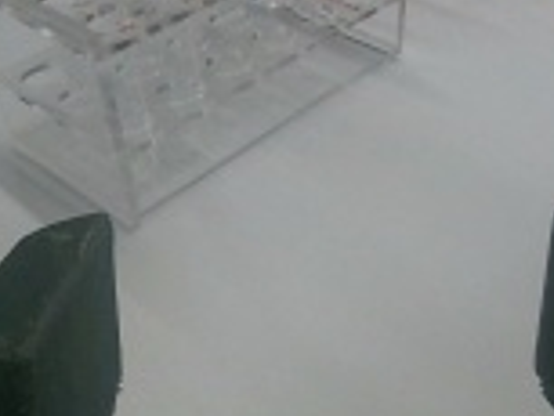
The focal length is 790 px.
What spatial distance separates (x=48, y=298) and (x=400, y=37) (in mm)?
294

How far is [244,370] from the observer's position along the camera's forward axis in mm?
229

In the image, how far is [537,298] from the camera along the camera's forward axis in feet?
0.803

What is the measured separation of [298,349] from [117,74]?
10.4cm

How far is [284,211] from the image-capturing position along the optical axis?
0.283m

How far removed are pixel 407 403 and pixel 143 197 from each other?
12.5 cm

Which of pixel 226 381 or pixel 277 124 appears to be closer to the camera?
pixel 226 381

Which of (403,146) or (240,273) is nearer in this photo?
(240,273)

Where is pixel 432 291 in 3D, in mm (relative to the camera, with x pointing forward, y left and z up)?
(250, -50, -27)

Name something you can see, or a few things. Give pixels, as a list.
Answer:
- clear rack [211, 9]

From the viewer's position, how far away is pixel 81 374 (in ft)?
0.280

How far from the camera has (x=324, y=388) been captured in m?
0.222

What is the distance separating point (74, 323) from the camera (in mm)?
84

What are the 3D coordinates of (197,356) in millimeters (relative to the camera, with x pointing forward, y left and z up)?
(234, 24, -45)

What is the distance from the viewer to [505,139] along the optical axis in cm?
30.9

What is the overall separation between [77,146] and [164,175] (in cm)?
3.5

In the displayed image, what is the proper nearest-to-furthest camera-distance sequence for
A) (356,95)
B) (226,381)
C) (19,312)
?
(19,312)
(226,381)
(356,95)

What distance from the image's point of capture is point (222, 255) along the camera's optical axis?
0.877 feet
